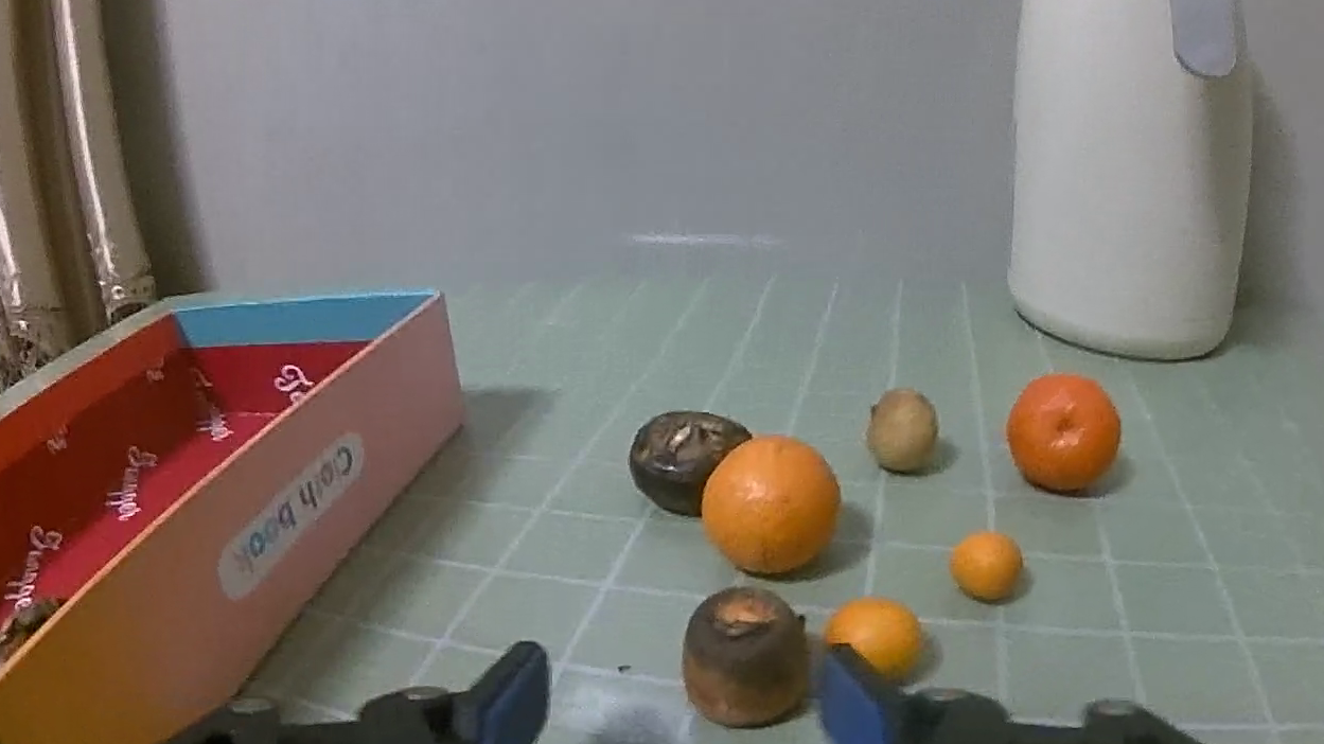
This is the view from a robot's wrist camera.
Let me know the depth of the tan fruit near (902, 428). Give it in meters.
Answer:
0.244 m
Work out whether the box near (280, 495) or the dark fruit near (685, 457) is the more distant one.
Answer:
the dark fruit
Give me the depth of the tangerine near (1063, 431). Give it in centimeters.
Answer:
22.3 cm
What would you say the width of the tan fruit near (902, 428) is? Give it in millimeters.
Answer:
24 mm
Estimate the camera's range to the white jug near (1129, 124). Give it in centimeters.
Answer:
27.2 cm
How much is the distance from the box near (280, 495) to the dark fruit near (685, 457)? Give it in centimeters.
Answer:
11.9 cm
